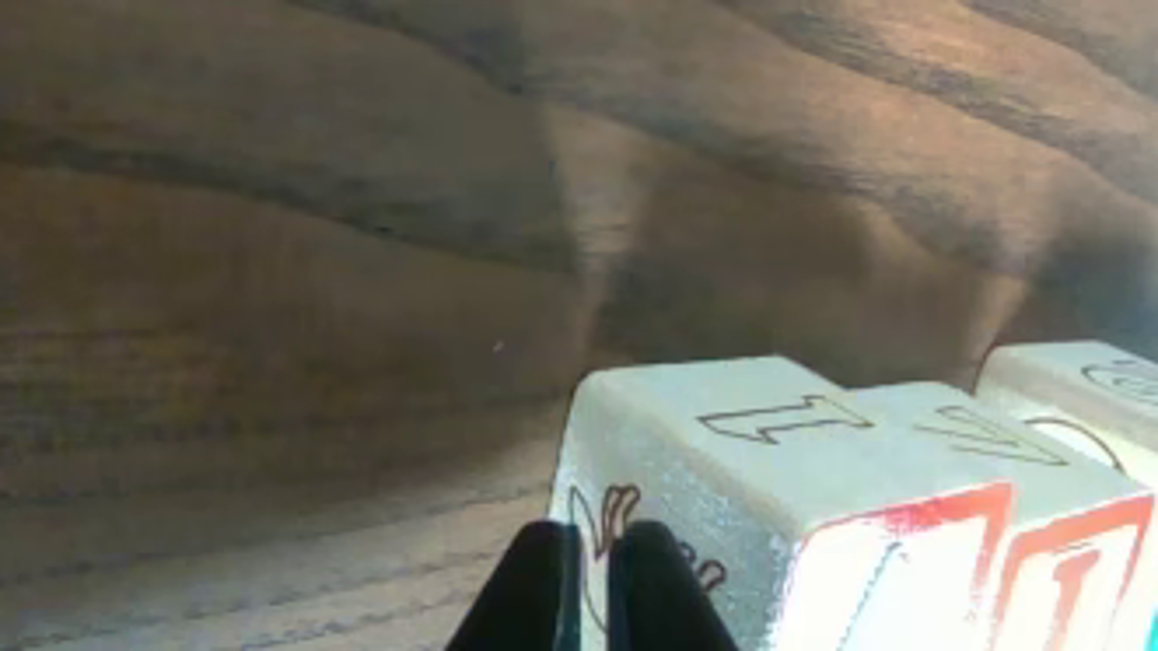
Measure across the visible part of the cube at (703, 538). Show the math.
True size ≈ 4.1 cm
Edge pixels: (553, 489), (978, 629)
Size in the image = √((978 − 553)² + (629 − 489)²) = 447 px
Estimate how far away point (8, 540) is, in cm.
8.2
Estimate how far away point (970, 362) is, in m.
0.151
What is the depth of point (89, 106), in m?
0.077
